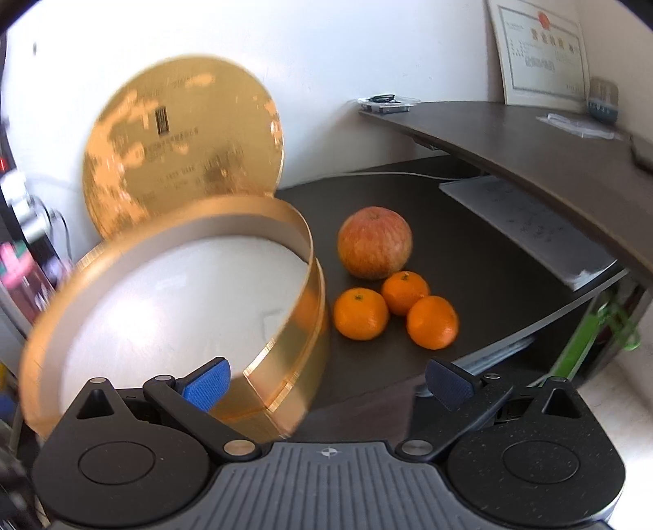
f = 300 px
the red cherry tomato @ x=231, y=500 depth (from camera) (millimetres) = not found
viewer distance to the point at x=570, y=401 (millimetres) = 63
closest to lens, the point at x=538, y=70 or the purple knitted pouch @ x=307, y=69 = no purple knitted pouch visible
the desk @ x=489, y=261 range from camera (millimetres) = 321
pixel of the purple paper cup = purple paper cup not found
